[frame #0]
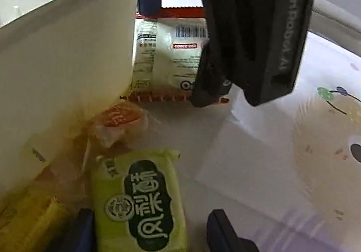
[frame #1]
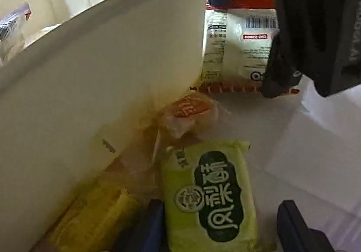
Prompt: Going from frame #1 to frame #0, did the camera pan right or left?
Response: Right

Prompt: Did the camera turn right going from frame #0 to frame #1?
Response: No

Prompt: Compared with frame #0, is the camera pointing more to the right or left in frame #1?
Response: Left

